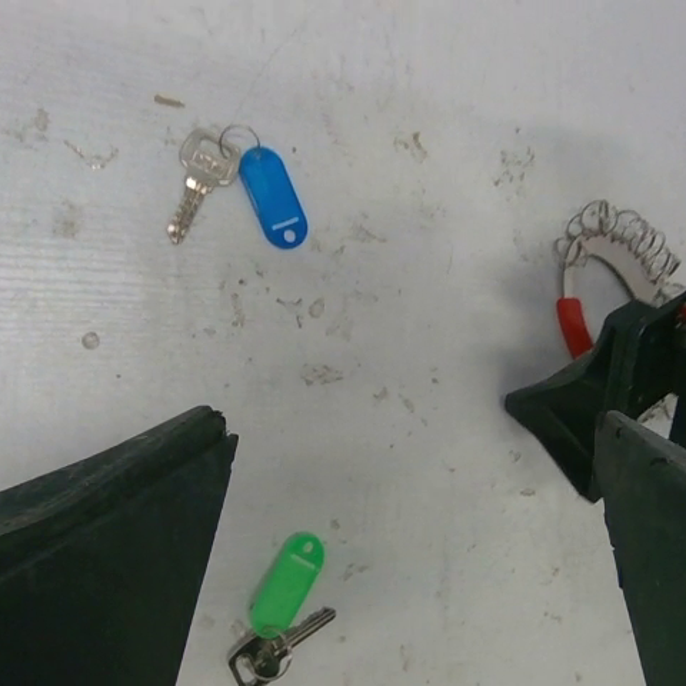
Q: If y counts upward from the bottom of the image, does min(y of the blue-headed key at (273, 197), y of the green-headed key at (289, 583)) equal the y of the blue-headed key at (273, 197)?
A: no
Q: After turning the picture upside down, would the green-headed key at (289, 583) end up nearer the top edge than the blue-headed key at (273, 197)?
A: yes
